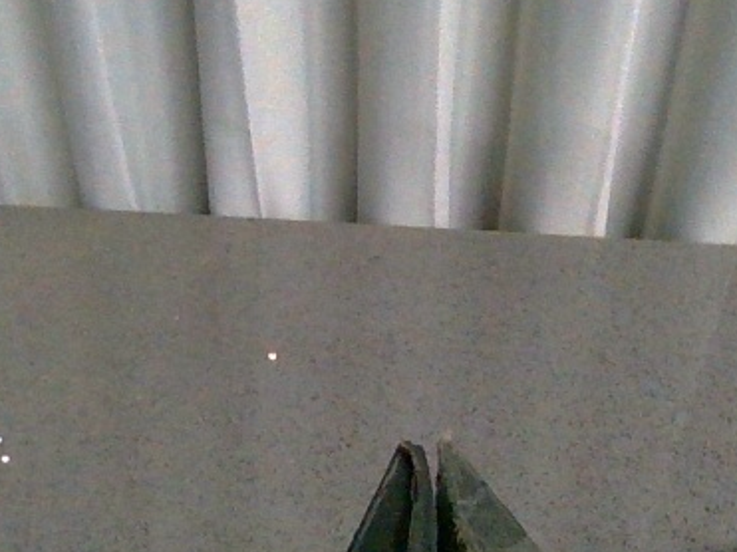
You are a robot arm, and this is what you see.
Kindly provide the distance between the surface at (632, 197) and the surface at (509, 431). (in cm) Around 31.9cm, point to point.
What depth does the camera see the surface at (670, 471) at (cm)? Roughly 43.8cm from the viewpoint.
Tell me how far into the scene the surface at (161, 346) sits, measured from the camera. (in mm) Looks like 539mm.
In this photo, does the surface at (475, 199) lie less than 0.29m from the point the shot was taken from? Nope
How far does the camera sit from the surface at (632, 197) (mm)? 699mm, roughly.
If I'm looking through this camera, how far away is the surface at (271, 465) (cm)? Close to 43.7cm.
